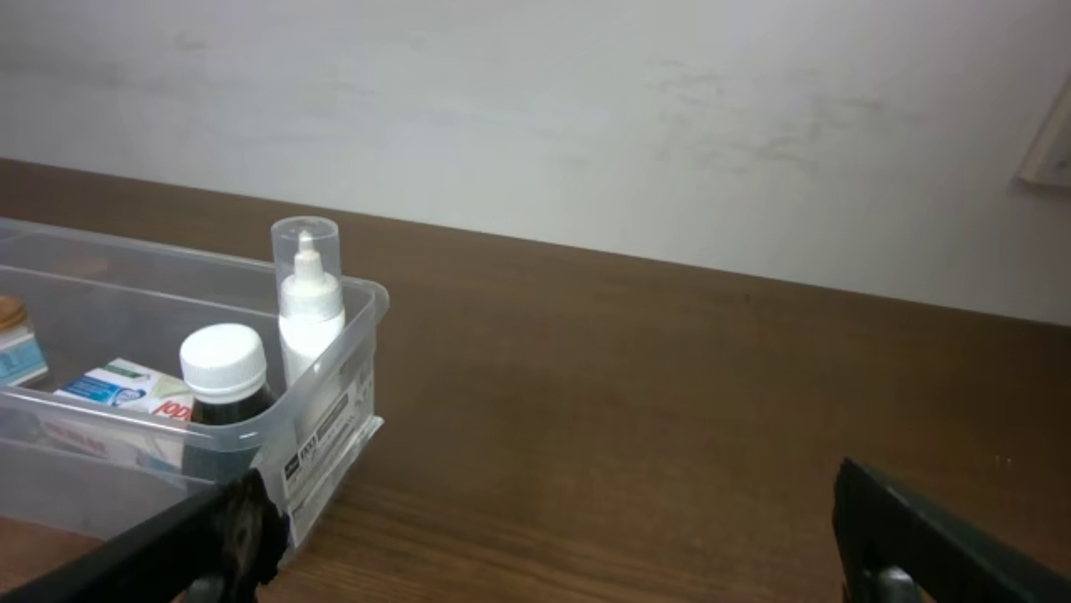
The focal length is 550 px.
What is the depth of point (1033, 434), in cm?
39.9
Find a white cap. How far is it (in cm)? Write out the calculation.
Pixel: (221, 352)
Opposite edges: (223, 324), (223, 402)
Span in pixels = 402 - 324 = 78 px
Real span ≈ 3.4 cm
Distance from the camera = focal length × real span / span in pixels = 550 × 3.4 / 78 = 24.0 cm
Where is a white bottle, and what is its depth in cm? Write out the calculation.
Pixel: (310, 292)
Opposite edges: (280, 307), (343, 307)
Span in pixels = 343 - 280 = 63 px
Real span ≈ 3.0 cm
Distance from the camera = focal length × real span / span in pixels = 550 × 3.0 / 63 = 26.2 cm
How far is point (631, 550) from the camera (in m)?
0.29
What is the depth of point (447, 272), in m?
0.55
